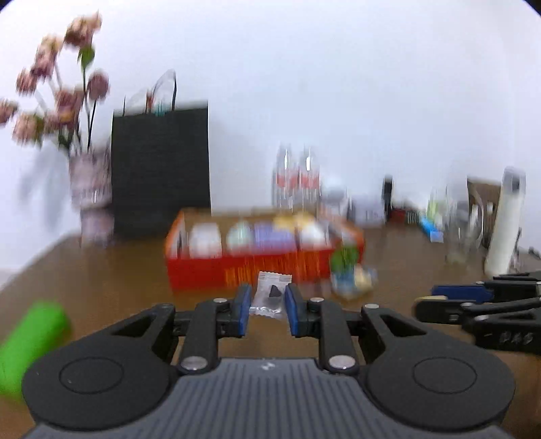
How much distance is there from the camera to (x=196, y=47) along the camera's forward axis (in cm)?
55.3

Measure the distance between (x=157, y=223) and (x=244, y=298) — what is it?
0.530 m

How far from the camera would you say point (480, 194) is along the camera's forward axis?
717 millimetres

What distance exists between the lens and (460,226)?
447 mm

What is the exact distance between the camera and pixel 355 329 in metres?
0.092

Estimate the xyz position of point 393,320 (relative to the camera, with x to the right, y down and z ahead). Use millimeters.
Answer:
(46, 35, 83)

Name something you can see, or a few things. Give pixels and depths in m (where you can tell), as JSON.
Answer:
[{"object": "red box", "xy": [250, 270], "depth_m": 0.377}, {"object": "small clear snack packet", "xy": [269, 299]}, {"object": "green cylinder", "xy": [30, 341]}]

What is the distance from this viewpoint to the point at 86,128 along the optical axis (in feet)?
1.589

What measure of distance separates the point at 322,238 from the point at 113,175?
0.508 m

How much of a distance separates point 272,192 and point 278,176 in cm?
7.0

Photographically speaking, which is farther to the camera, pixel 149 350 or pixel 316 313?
pixel 316 313

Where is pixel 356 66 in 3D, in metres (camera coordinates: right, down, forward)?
(0.273, -0.513, 0.652)

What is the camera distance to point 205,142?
546 mm

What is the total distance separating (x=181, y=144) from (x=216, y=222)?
0.661 feet

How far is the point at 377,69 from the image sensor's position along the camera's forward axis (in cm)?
66.4

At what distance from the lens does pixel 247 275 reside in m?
0.379

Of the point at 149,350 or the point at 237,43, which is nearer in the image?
the point at 149,350

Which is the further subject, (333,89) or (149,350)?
(333,89)
